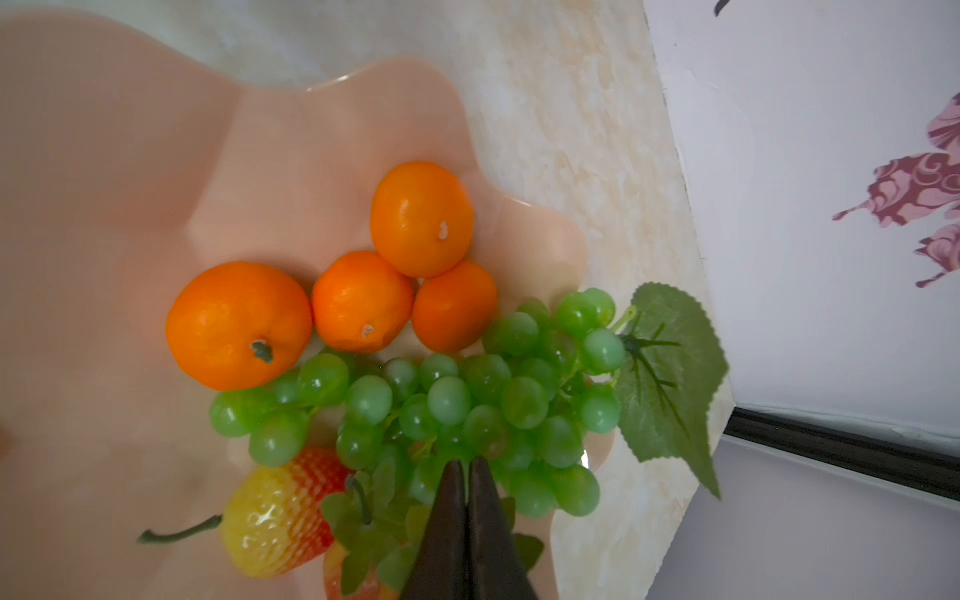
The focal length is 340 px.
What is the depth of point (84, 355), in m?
0.102
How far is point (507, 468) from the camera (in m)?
0.136
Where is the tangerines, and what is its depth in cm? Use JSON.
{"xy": [238, 323], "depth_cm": 11.1}
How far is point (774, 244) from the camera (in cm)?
39.4
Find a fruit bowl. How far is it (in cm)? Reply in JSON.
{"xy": [131, 156], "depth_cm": 9.4}
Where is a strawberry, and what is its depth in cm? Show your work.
Pixel: (281, 513)
Endpoints: (236, 491), (283, 573)
Span in pixels = √((283 − 236)² + (573 − 491)²) = 95 px
Real span ≈ 3.4 cm
Depth = focal length × real span / span in pixels = 340 × 3.4 / 95 = 12.2 cm
